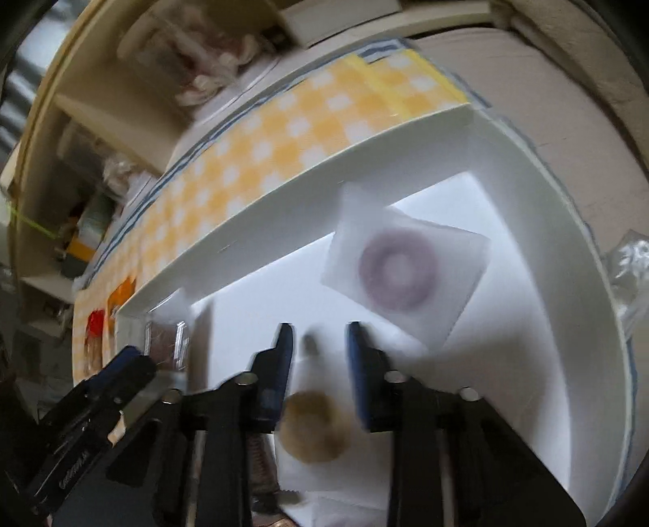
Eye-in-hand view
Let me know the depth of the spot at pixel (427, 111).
0.14 meters.
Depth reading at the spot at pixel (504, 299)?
0.10 meters.
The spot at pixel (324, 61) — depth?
0.21 meters.
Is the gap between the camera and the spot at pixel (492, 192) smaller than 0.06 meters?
No.
